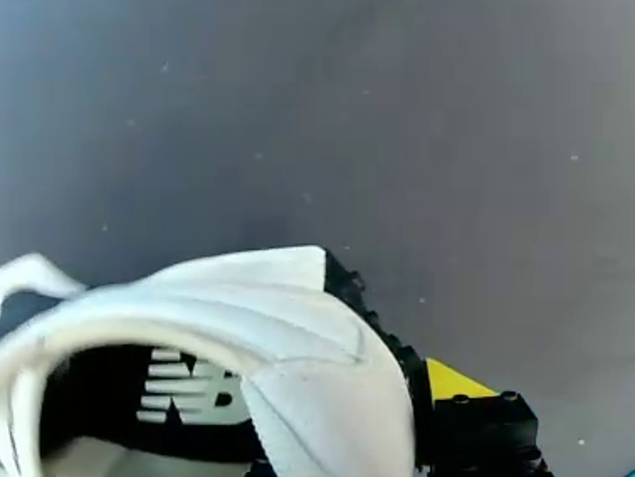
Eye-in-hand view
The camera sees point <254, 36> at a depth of 196 mm.
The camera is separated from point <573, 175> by 185 mm.
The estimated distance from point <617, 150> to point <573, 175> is 51 mm.
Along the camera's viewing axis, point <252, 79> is 197 mm out.
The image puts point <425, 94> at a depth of 190 mm.
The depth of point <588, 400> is 189 mm.
